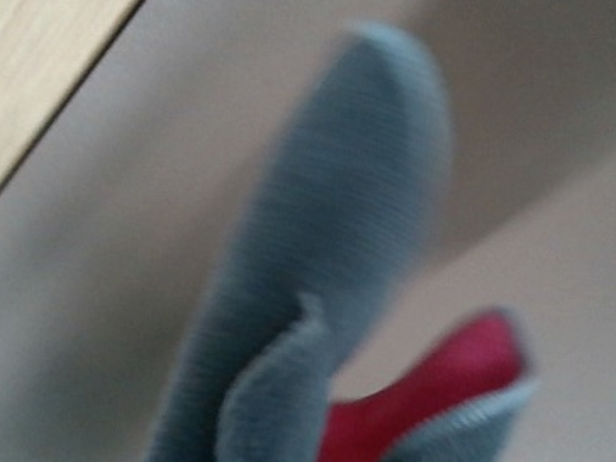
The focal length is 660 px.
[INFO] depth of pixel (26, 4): 11 inches
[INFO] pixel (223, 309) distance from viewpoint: 7 inches
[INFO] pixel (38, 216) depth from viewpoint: 14 inches
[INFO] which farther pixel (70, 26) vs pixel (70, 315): Pixel (70, 315)
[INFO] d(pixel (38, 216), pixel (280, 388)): 10 inches
